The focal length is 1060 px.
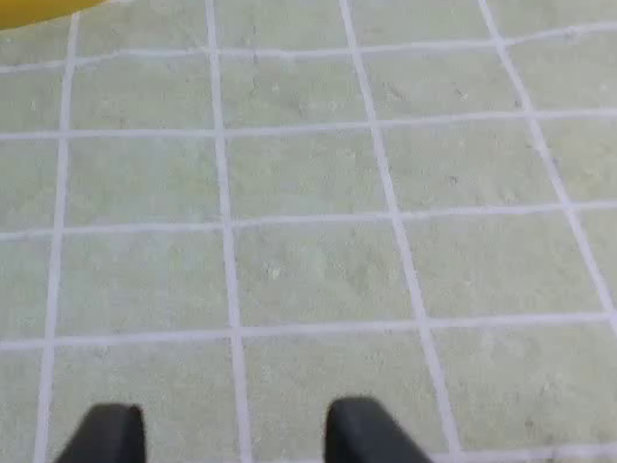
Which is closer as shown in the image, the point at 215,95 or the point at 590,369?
the point at 590,369

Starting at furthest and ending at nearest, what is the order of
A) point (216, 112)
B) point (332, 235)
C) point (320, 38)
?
point (320, 38)
point (216, 112)
point (332, 235)

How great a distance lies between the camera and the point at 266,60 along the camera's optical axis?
35.2cm

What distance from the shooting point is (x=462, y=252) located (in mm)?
294

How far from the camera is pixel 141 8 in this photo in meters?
0.372

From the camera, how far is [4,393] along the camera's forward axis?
254mm

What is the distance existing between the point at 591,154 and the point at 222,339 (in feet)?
0.419

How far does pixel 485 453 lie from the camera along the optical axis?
0.249 m

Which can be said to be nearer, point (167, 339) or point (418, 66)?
point (167, 339)

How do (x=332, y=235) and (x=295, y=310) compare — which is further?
(x=332, y=235)

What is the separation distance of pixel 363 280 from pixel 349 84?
86mm

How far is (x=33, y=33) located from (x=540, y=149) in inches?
6.78

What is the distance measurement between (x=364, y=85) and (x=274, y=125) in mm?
35

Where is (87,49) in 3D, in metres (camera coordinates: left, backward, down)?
(0.075, -0.354, -0.062)

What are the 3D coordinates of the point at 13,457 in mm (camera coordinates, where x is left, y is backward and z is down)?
(68, -241, 52)

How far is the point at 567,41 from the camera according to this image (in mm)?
364

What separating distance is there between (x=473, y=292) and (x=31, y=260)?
11.8 cm

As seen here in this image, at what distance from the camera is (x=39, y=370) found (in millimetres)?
259

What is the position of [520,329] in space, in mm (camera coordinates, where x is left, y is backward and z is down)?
(-52, -276, 24)

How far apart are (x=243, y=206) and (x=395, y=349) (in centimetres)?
6.4

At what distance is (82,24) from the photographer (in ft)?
1.195

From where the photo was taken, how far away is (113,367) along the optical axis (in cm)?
26.1

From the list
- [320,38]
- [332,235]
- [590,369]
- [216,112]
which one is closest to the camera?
[590,369]
